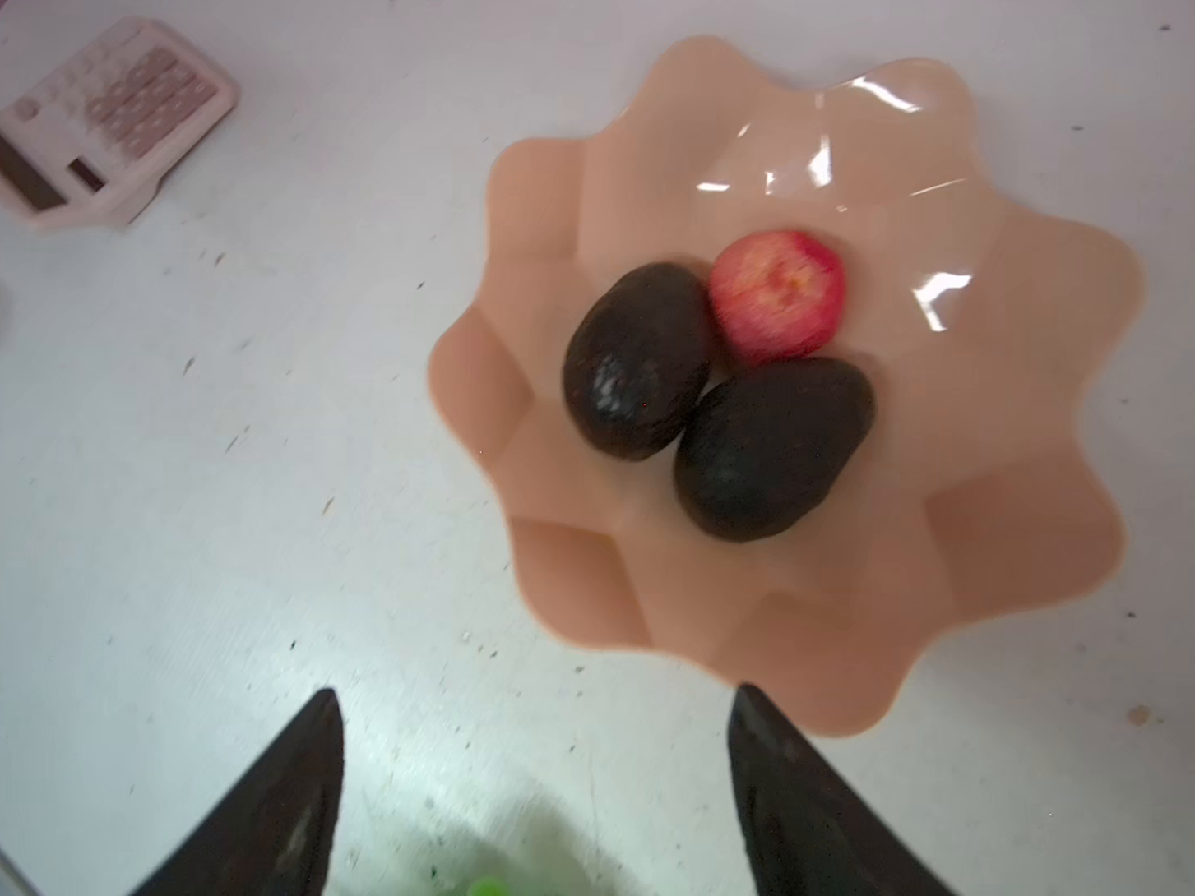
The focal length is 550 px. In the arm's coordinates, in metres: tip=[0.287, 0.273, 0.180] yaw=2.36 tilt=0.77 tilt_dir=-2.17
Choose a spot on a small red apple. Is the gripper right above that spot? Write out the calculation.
Small red apple: pixel (780, 284)
Where the gripper would land: (575, 642)
Error right in the picture ≈ 0.086 m
Error up in the picture ≈ 0.128 m
Picture right, in the arm's axes = (cos(yaw), sin(yaw)) = (cos(2.36), sin(2.36)) = (-0.710, 0.704)
Picture up, in the arm's axes = (-sin(yaw), cos(yaw)) = (-0.704, -0.710)
Move = error right × picture right + error up × picture up = 0.086 × (-0.710, 0.704) + 0.128 × (-0.704, -0.710) = (-0.151, -0.030) m
New position = tip + move = (0.287, 0.273) + (-0.151, -0.030) = (0.136, 0.243) m
Length of the move = √((-0.151)² + (-0.030)²) = 0.154 m
Lined up (within 0.02 m)? 0.154 ≥ 0.02, so no
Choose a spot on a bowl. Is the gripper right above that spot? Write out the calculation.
Bowl: pixel (965, 524)
Where the gripper would land: (575, 642)
Error right in the picture ≈ 0.144 m
Error up in the picture ≈ 0.037 m
Picture right, in the arm's axes = (cos(yaw), sin(yaw)) = (cos(2.36), sin(2.36)) = (-0.710, 0.704)
Picture up, in the arm's axes = (-sin(yaw), cos(yaw)) = (-0.704, -0.710)
Move = error right × picture right + error up × picture up = 0.144 × (-0.710, 0.704) + 0.037 × (-0.704, -0.710) = (-0.128, 0.075) m
New position = tip + move = (0.287, 0.273) + (-0.128, 0.075) = (0.159, 0.348) m
Length of the move = √((-0.128)² + 0.075²) = 0.148 m
Lined up (within 0.02 m)? 0.148 ≥ 0.02, so no
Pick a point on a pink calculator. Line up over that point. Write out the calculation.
Pink calculator: pixel (72, 158)
Where the gripper would land: (575, 642)
Error right in the picture ≈ -0.312 m
Error up in the picture ≈ 0.256 m
Picture right, in the arm's axes = (cos(yaw), sin(yaw)) = (cos(2.36), sin(2.36)) = (-0.710, 0.704)
Picture up, in the arm's axes = (-sin(yaw), cos(yaw)) = (-0.704, -0.710)
Move = error right × picture right + error up × picture up = -0.312 × (-0.710, 0.704) + 0.256 × (-0.704, -0.710) = (0.041, -0.401) m
New position = tip + move = (0.287, 0.273) + (0.041, -0.401) = (0.328, -0.128) m
Length of the move = √(0.041² + (-0.401)²) = 0.403 m
Already lined up (within 0.02 m)? 0.403 ≥ 0.02, so no
